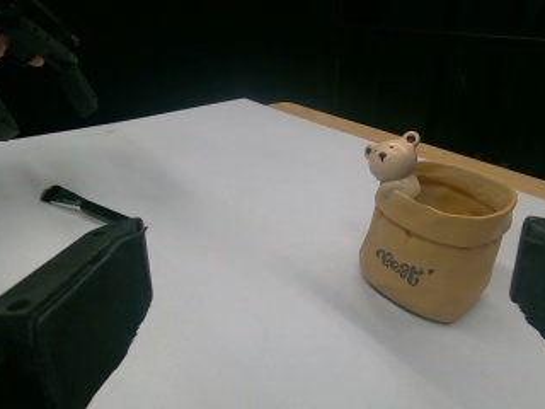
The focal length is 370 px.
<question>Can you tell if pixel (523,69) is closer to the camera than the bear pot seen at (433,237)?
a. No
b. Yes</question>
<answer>a</answer>
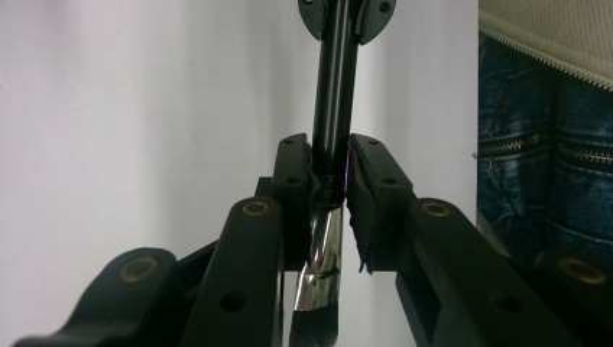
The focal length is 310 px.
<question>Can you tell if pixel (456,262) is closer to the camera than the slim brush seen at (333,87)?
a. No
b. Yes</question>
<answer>b</answer>
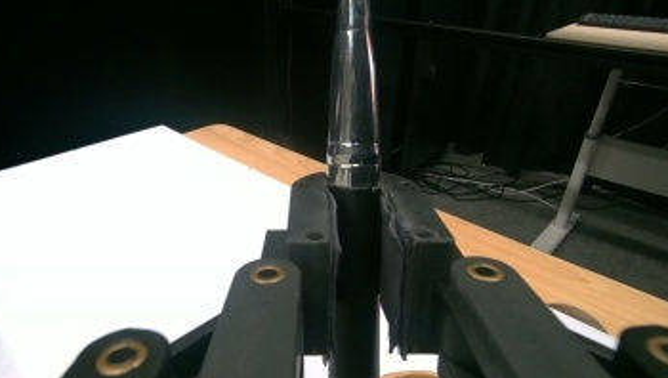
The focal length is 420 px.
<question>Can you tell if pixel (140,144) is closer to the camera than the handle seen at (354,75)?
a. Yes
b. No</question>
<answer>b</answer>
